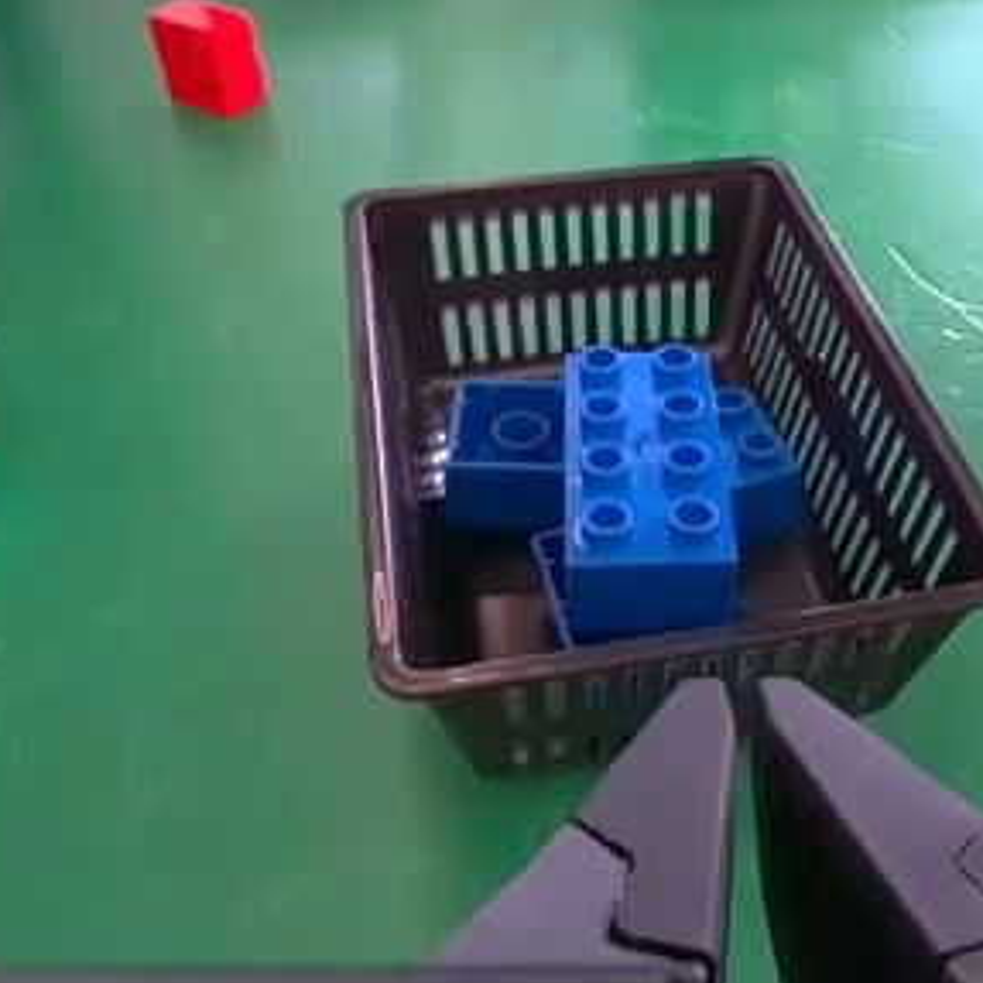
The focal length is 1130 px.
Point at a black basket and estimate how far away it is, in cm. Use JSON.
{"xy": [515, 272], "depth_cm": 28.7}
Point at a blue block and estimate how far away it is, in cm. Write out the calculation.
Pixel: (652, 553)
Edge pixels: (566, 491), (727, 491)
Span in the image = 727 - 566 = 161 px
Actual span ~ 3.0 cm
Distance = focal length * actual span / span in the image = 1130 * 3.0 / 161 = 21.1 cm
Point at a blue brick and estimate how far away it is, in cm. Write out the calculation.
Pixel: (768, 474)
Edge pixels: (752, 398), (773, 541)
Span in the image = sqrt((773 - 752)**2 + (541 - 398)**2) = 145 px
Actual span ~ 3.5 cm
Distance = focal length * actual span / span in the image = 1130 * 3.5 / 145 = 27.3 cm
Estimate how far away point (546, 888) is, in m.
0.067
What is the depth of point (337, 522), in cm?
27.1
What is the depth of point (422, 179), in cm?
38.2
